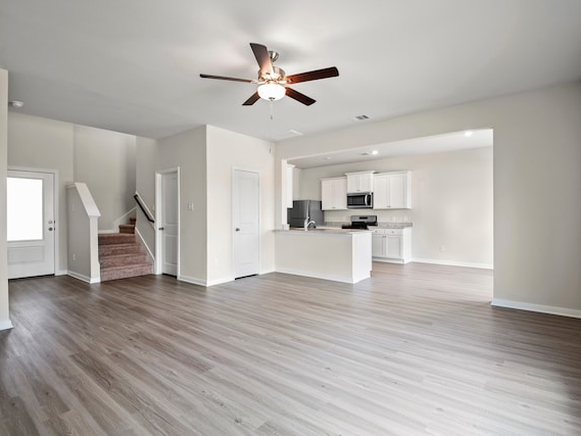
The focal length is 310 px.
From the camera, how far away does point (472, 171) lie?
682cm

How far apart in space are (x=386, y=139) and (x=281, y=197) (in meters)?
2.46

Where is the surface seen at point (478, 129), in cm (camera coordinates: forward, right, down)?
(407, 253, -119)

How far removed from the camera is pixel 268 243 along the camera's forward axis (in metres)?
6.45

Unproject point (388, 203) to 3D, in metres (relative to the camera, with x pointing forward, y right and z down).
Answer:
(7.86, 2.53, -0.37)

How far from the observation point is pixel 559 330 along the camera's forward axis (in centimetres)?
308

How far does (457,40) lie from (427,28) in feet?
1.23

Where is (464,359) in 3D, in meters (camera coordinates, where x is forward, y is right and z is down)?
(2.51, 1.44, 1.17)

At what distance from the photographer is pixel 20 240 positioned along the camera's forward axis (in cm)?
572

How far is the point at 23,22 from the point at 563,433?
181 inches

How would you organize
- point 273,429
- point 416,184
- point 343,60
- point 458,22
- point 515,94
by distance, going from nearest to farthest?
point 273,429 → point 458,22 → point 343,60 → point 515,94 → point 416,184

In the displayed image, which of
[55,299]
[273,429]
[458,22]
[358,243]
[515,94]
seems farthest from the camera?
[358,243]

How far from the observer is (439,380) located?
2.21m

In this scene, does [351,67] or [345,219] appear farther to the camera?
[345,219]

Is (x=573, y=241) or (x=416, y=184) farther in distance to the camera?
(x=416, y=184)

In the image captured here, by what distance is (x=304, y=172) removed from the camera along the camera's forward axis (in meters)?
9.57

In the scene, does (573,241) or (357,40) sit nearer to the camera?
(357,40)

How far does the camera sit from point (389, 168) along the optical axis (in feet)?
26.3

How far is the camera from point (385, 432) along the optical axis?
5.55ft

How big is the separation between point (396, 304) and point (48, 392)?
3623 millimetres

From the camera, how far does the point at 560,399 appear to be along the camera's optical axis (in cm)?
195

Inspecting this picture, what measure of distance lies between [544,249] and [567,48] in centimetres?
218

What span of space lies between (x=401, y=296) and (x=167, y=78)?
164 inches
